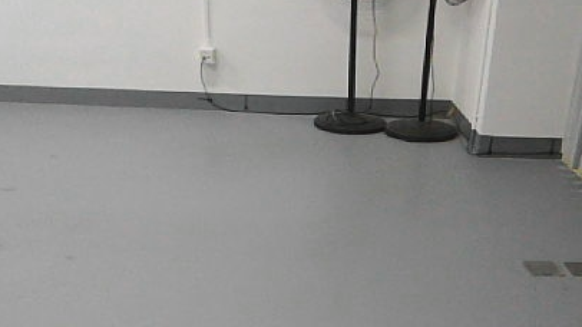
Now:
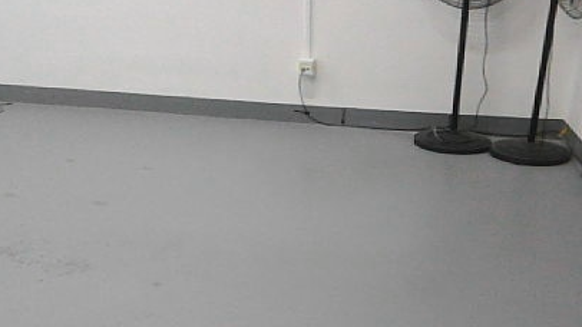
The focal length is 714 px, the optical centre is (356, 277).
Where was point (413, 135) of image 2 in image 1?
[313, 118]
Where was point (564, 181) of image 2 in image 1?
[451, 155]
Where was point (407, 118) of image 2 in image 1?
[307, 102]
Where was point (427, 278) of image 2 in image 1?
[326, 241]
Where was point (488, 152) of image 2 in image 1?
[383, 132]
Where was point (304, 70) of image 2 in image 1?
[205, 59]
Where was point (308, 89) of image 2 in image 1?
[210, 77]
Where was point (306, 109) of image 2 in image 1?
[209, 97]
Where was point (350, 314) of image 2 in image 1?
[256, 274]
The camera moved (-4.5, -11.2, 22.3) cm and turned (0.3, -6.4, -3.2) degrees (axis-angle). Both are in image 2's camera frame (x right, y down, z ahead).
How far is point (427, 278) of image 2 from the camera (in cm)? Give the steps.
Match in image 1: (326, 241)
Lens distortion: small
Corrected for the turn = (326, 241) rotated by (-0.3, 6.4, 3.2) degrees = (408, 245)
Parallax in y = 245 - 278 = -33 px
Pixels from centre = 245 - 277 = -32 px
Depth = (focal length · move down - pixels from centre · move ahead) / parallax = (714 · (-11.2) - (-32) · 22.3) / (-33) = (-7996.8 - (-713.6)) / (-33) = -7283.2 / (-33) = 220.7 cm
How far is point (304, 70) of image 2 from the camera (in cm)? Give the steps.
Match in image 1: (205, 59)
Lens distortion: small
Corrected for the turn = (205, 59) rotated by (-0.3, 6.4, 3.2) degrees = (299, 61)
Parallax in y = 61 - 70 = -9 px, too small to triangulate
Depth by eye ≈ 379.9 cm
